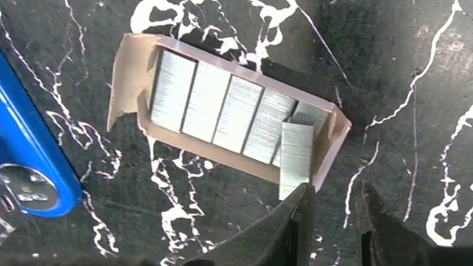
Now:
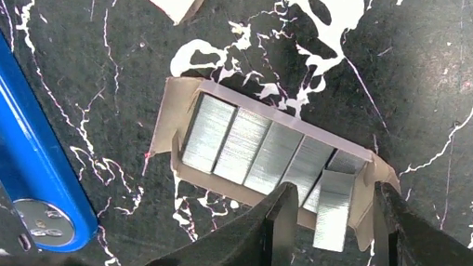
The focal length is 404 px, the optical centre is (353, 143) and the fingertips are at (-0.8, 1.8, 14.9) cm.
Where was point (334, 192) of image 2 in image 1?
[298, 145]
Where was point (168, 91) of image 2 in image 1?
[126, 48]
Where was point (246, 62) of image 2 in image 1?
[203, 17]
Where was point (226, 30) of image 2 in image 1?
out of view
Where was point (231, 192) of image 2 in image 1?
[202, 150]
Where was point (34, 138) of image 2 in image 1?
[11, 103]
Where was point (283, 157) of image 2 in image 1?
[247, 112]
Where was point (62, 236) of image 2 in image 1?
[48, 201]
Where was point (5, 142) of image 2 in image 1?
out of view
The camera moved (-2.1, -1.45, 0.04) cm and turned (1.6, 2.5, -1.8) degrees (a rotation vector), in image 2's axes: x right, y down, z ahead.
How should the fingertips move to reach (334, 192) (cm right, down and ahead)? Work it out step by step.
Match in image 1: (298, 145)
Lens distortion: small
Without the rotation = (298, 145) rotated by (-1.6, -2.5, 1.8) degrees = (280, 154)
Disparity in x = 280 − 334 = -54 px
Pixels from centre = 280 − 353 = -73 px
Depth = (focal length × move right − pixels from centre × move ahead) / disparity = (404 × (-2.1) − (-73) × 0.04) / (-54) = (-848.4 − (-2.92)) / (-54) = -845.48 / (-54) = 15.7 cm
Right of the camera = (x − centre x) × depth / focal length = (334 − 353) × 15.7 / 404 = -0.7 cm
Down from the camera = (y − centre y) × depth / focal length = (192 − 143) × 15.7 / 404 = 1.9 cm
Offset = (right, down, depth) − fingertips = (-0.7, 1.9, 15.7) − (-0.8, 1.8, 14.9) = (0.1, 0.1, 0.8) cm
Is that point where the fingertips would close? yes
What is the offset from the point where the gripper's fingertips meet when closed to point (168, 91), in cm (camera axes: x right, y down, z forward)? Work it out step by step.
Match in image 1: (126, 48)
Lens distortion: small
Without the rotation = (126, 48) rotated by (-1.6, -2.5, 1.8) degrees = (107, 50)
Disparity in x = 107 − 168 = -61 px
Pixels from centre = 107 − 353 = -246 px
Depth = (focal length × move right − pixels from centre × move ahead) / disparity = (404 × (-2.1) − (-246) × 0.04) / (-61) = (-848.4 − (-9.84)) / (-61) = -838.56 / (-61) = 13.7 cm
Right of the camera = (x − centre x) × depth / focal length = (168 − 353) × 13.7 / 404 = -6.3 cm
Down from the camera = (y − centre y) × depth / focal length = (91 − 143) × 13.7 / 404 = -1.8 cm
Offset = (right, down, depth) − fingertips = (-6.3, -1.8, 13.7) − (-0.8, 1.8, 14.9) = (-5.5, -3.6, -1.2) cm
Is that point where the fingertips would close? no
